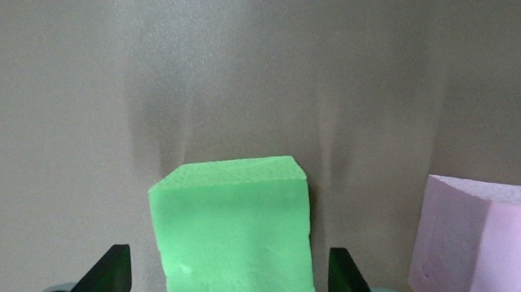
Input: The green block at (236,243) closer than 90 mm to the fingertips? Return a boolean.
Output: true
Input: What is the pink block at (475,256)'s position relative to the fingertips, in the tool frame?
Output: 98 mm to the right, 19 mm up and 32 mm back from the fingertips.
